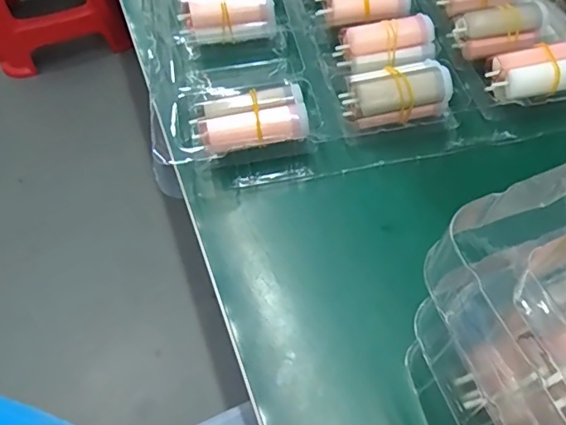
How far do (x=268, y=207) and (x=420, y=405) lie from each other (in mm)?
134

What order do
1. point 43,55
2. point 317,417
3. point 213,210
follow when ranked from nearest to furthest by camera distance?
point 317,417
point 213,210
point 43,55

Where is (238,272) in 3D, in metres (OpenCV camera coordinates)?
(-0.023, 0.032, 0.280)

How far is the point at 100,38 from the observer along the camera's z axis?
1.060 meters

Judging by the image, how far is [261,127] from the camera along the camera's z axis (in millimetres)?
291

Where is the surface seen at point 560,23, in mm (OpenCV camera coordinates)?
(218, -148, 364)

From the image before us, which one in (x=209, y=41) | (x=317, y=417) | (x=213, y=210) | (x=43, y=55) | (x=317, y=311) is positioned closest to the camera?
(x=317, y=417)

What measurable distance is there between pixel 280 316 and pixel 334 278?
0.119 feet

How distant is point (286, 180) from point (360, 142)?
5.7 cm

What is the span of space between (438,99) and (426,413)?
18.3 cm

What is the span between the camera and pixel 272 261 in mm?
284

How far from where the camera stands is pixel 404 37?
0.331 meters

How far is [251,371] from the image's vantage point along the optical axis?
25.3 cm

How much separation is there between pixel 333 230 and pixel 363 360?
75 millimetres

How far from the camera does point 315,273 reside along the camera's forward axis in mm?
282

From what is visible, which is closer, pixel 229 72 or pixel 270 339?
pixel 270 339

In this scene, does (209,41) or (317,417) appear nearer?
(317,417)

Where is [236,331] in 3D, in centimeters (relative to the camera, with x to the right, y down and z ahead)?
(-2.2, 6.0, 26.3)

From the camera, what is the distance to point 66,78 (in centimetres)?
108.2

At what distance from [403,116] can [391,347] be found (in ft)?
0.472

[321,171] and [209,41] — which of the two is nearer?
[321,171]

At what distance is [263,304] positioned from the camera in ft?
0.889

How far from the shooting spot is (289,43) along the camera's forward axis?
0.358 m
